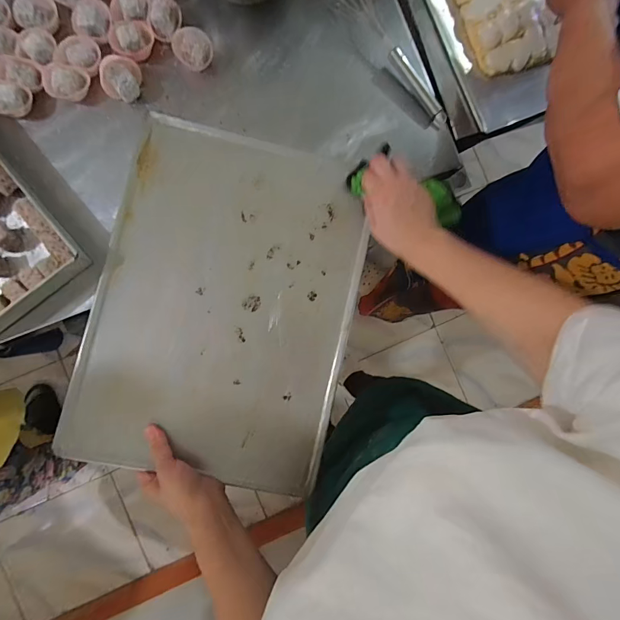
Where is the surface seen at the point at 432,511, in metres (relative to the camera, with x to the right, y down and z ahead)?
(0.068, 0.112, 0.201)

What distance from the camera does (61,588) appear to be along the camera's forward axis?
118.3cm

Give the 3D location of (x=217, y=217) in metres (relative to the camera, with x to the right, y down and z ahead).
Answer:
(-0.123, -0.124, 0.485)

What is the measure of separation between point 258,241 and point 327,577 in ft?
1.249

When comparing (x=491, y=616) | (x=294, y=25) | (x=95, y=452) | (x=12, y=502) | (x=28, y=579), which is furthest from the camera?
(x=28, y=579)

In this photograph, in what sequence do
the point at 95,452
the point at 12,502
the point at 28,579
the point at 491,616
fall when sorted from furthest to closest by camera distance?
the point at 28,579 → the point at 12,502 → the point at 95,452 → the point at 491,616

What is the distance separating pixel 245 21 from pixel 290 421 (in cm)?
56.6

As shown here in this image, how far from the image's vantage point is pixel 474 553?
16.9 cm

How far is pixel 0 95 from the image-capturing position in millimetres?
442

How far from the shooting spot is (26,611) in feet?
3.749

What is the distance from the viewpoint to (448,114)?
525 millimetres

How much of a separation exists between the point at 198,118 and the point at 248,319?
276mm

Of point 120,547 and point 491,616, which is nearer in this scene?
point 491,616

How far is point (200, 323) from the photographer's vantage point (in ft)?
1.562

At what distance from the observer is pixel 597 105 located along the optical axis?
309 millimetres

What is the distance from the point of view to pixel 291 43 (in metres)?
0.505

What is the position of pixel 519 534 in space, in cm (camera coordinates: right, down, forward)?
(9.3, 10.0, 16.2)

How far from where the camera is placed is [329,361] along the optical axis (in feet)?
1.603

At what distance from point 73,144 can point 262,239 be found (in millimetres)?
269

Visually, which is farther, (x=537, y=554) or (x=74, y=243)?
(x=74, y=243)

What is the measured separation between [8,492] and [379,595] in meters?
0.746

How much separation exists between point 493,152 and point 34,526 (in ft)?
6.359

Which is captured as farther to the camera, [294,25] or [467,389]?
[467,389]
